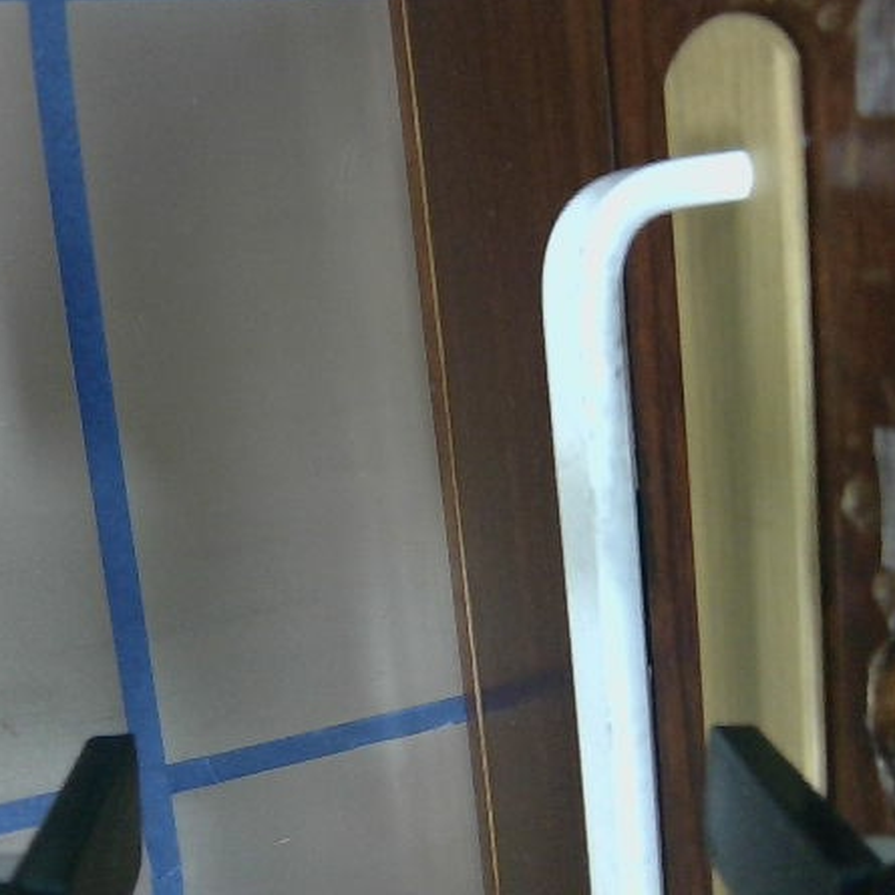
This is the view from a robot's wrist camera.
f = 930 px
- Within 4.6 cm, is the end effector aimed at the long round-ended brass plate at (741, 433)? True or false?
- false
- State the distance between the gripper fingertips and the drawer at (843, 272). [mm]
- 102 mm
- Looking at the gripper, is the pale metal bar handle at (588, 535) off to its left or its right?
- right
